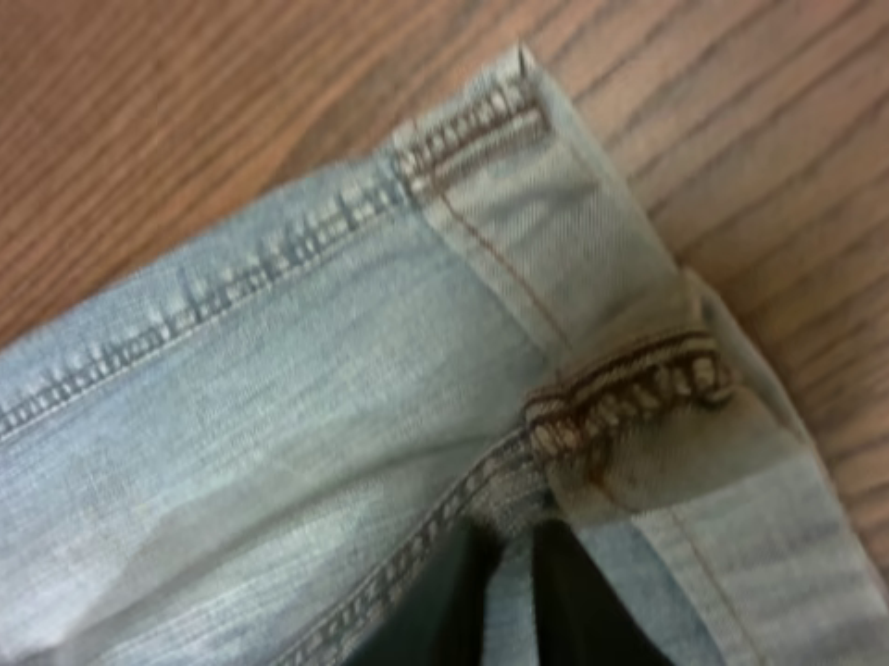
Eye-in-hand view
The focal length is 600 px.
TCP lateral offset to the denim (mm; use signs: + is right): -19
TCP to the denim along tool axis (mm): 54
